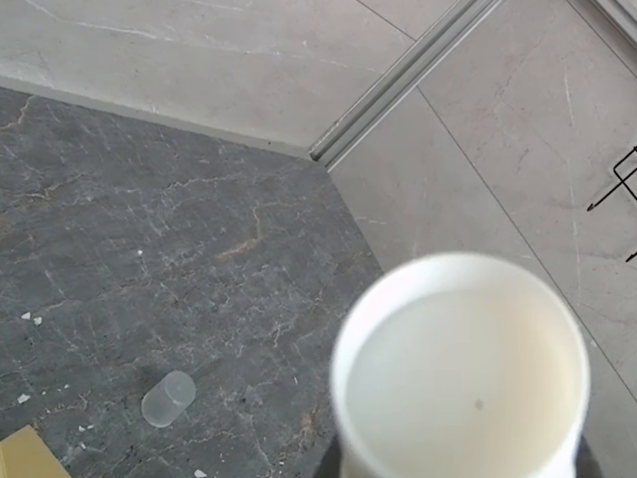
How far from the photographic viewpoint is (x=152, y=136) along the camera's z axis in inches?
25.34

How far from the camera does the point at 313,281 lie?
0.69m

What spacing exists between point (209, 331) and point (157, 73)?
277 millimetres

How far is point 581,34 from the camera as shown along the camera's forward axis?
702 mm

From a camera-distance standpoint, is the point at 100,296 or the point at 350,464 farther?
the point at 100,296

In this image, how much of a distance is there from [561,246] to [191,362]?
474 millimetres

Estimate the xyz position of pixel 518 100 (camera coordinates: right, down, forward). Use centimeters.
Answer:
(28.8, -18.5, 75.9)

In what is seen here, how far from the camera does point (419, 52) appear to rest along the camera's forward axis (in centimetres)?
83.0

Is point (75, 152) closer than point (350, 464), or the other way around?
point (350, 464)

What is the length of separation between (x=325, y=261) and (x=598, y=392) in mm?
377

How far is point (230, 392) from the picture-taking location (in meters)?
0.52

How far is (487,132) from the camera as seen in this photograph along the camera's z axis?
31.09 inches

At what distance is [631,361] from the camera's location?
669 millimetres

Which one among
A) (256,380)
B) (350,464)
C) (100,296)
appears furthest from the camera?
(256,380)

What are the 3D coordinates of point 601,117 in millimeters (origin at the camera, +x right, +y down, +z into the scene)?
(380, -149, 687)

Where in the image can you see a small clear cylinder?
(169,397)

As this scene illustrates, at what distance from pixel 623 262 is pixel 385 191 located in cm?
37.2

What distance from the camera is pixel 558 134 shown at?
72.5 centimetres
